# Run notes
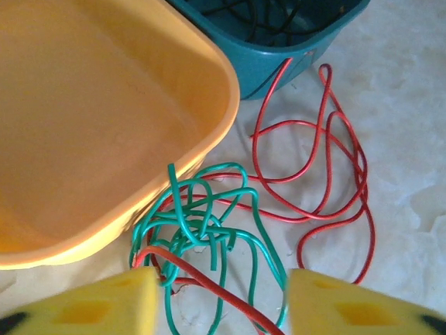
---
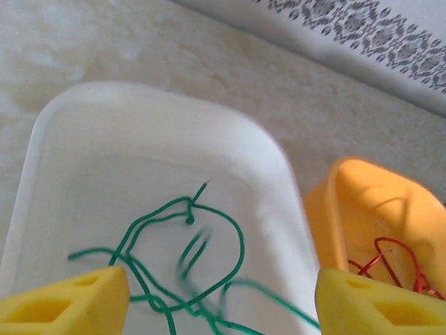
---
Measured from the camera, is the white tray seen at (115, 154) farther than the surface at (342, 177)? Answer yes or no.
no

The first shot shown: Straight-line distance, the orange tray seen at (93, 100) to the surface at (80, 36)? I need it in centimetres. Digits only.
6.5

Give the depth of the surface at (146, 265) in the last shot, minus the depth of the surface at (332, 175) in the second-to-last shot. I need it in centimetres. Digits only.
-3.1

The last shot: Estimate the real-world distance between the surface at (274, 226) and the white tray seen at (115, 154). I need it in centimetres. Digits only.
12.8

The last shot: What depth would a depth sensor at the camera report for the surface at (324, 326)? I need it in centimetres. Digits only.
8.7

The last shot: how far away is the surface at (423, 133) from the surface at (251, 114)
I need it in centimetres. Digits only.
37.0

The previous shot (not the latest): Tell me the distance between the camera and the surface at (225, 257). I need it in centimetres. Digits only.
18.7

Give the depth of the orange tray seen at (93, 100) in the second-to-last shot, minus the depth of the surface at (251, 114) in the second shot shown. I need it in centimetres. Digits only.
-11.7

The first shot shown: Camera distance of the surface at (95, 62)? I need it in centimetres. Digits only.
23.7

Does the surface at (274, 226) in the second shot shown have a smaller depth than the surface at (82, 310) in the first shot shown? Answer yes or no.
no

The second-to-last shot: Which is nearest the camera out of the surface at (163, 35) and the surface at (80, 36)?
surface at (163, 35)

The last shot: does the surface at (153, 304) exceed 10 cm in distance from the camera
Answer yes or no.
yes

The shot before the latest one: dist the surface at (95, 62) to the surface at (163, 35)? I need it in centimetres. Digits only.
7.0

